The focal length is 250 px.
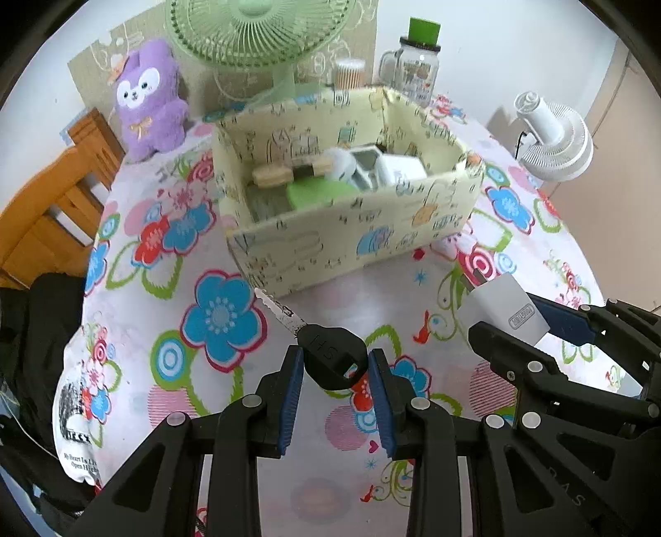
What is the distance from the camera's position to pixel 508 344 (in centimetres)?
9.4

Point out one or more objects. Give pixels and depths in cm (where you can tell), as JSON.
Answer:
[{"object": "cotton-swab jar", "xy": [349, 74], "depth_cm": 33.3}, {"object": "pale yellow patterned box", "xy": [351, 244], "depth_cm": 17.3}, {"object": "green lid", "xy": [423, 32]}, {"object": "floral cloth", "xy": [218, 318], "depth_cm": 20.7}, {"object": "key", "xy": [330, 359], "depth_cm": 11.7}, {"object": "purple plush toy", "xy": [149, 98]}]

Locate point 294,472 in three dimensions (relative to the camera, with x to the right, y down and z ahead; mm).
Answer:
(-30, 143, 158)

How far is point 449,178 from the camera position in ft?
0.482

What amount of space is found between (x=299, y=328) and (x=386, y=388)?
0.058 m

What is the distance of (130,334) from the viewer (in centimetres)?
19.8

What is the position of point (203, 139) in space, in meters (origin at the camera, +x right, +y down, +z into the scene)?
(-0.214, -0.247, 0.326)

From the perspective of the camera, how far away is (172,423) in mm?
61

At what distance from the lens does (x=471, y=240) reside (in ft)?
0.797

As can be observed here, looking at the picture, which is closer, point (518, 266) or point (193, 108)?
point (518, 266)

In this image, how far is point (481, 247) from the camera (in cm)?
24.0

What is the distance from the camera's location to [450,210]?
0.181 meters

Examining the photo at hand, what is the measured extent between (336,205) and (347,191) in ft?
0.313

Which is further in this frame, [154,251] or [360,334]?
[154,251]

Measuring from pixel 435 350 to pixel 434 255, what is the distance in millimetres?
94

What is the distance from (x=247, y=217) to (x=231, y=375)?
0.126 metres

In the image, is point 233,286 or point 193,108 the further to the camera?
point 193,108

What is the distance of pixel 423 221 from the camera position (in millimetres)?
181
